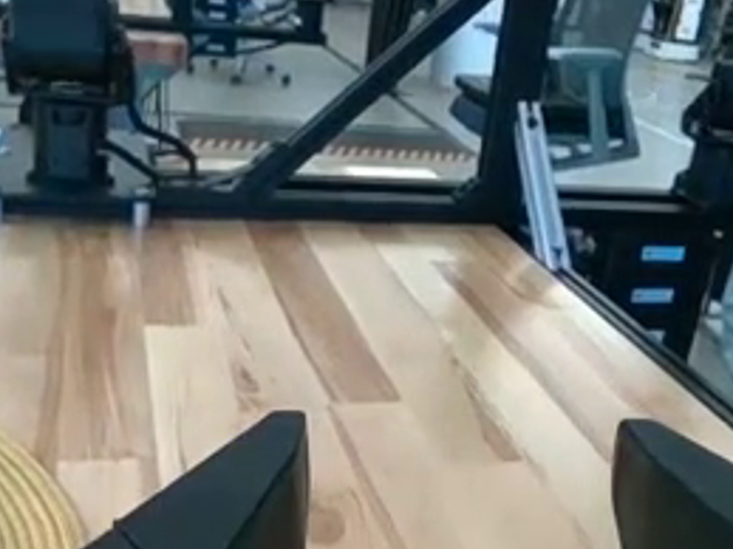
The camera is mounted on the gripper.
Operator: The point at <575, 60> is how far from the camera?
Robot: Approx. 2200 mm
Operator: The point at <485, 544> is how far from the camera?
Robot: Approx. 380 mm
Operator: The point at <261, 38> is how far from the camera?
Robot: Approx. 3214 mm
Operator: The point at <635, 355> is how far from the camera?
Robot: Approx. 569 mm
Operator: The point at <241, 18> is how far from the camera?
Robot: Approx. 3233 mm
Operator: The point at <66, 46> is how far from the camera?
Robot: Approx. 661 mm
